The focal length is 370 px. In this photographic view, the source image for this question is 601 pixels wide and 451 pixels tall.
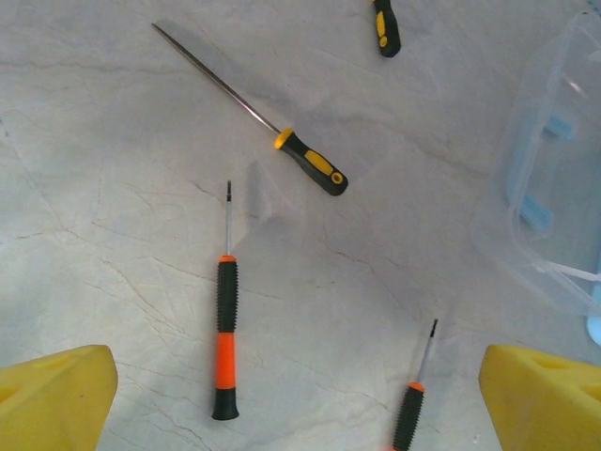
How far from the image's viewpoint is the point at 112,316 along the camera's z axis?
208 mm

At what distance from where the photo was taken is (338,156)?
11.14 inches

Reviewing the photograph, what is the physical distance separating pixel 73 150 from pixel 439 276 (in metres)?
0.27

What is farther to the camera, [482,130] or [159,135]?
[482,130]

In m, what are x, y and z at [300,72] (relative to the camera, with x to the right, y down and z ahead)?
(0.005, -0.119, 0.284)

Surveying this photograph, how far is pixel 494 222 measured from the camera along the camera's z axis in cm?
33.2

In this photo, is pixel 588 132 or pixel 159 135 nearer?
pixel 159 135

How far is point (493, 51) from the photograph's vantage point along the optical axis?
37.6 cm

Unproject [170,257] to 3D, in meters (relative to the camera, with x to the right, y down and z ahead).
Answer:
(-0.076, 0.019, 0.225)

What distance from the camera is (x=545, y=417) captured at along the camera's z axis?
0.07 meters

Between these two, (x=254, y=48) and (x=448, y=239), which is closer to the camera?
(x=254, y=48)

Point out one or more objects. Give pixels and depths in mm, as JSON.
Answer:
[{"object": "long yellow driver", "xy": [310, 164], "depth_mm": 259}, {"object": "orange driver", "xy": [225, 338], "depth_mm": 219}]

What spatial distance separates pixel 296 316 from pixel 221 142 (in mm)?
128

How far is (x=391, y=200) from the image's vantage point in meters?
0.29

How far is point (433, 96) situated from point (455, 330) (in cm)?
20.5

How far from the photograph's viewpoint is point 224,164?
0.814 ft

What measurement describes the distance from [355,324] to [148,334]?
0.452 ft

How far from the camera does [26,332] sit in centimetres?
19.1
